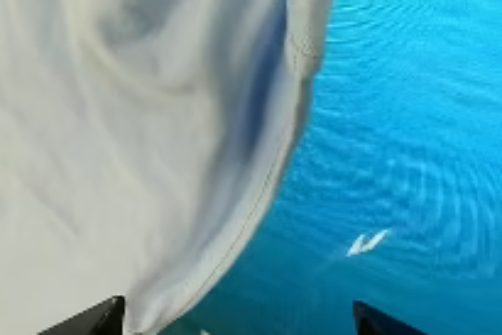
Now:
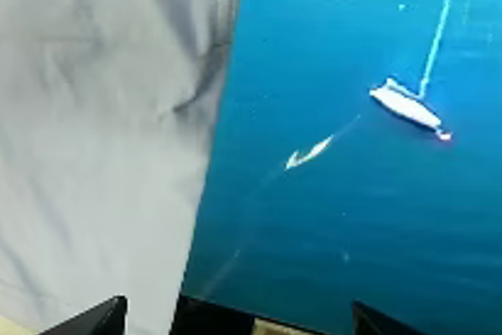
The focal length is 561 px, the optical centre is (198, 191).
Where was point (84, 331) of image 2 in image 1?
on the gripper
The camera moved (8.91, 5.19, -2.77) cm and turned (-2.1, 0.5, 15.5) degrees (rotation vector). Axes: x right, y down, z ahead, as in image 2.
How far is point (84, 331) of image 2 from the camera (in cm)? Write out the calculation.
In image 1: it moves with the camera, so can't triangulate
Depth ≈ 15.8 cm
